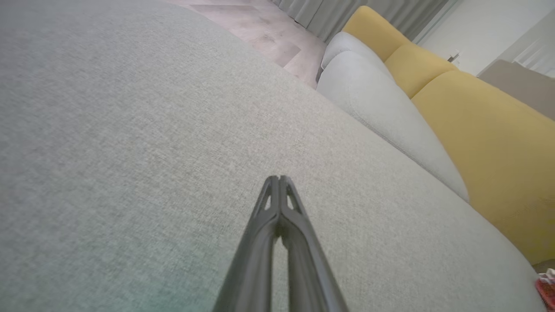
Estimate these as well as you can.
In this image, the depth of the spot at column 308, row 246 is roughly 7 cm.
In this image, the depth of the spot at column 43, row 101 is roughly 13 cm.
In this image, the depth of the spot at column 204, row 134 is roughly 17 cm.
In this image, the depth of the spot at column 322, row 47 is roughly 280 cm.
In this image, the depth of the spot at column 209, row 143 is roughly 17 cm.
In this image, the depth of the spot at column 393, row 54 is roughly 230 cm.
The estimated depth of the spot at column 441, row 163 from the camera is 66 cm.
